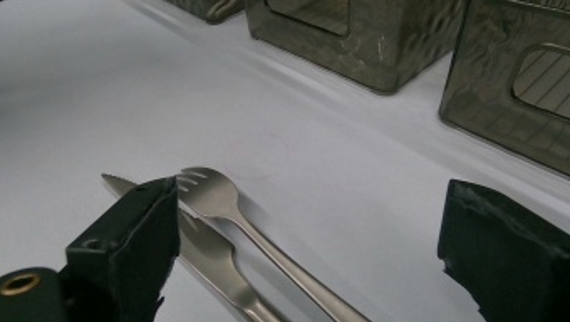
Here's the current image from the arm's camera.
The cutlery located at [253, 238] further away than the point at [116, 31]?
No
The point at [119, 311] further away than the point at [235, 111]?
No
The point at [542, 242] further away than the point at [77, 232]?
No
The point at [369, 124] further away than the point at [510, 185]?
Yes
